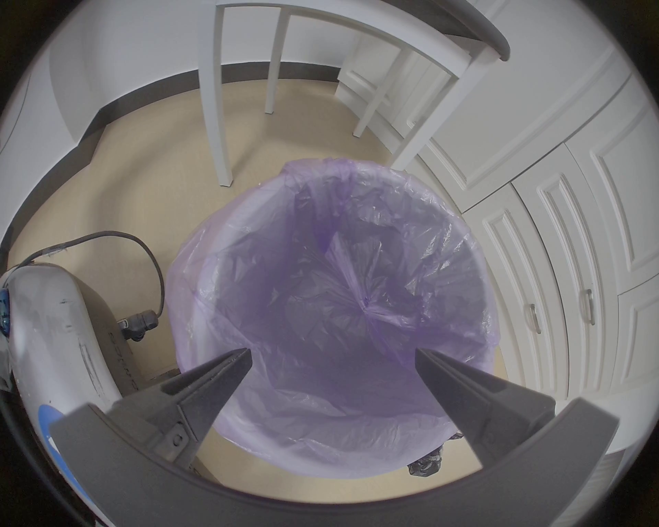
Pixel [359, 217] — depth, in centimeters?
18.5 cm
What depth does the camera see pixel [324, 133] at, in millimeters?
525 mm
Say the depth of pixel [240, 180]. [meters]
0.367 m
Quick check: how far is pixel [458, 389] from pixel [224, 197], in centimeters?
45.2 cm
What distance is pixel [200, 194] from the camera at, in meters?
0.328 m
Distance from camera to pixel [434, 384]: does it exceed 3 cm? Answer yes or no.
yes
